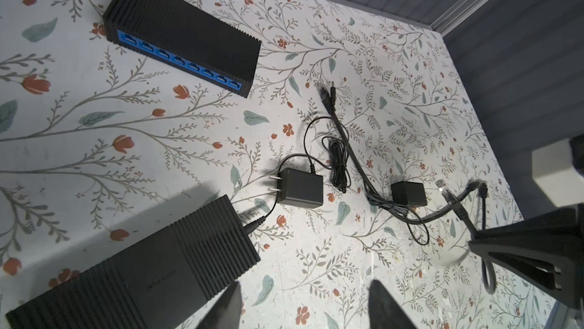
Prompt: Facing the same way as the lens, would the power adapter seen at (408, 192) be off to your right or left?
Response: right

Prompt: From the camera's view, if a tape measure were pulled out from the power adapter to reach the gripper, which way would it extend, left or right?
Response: left

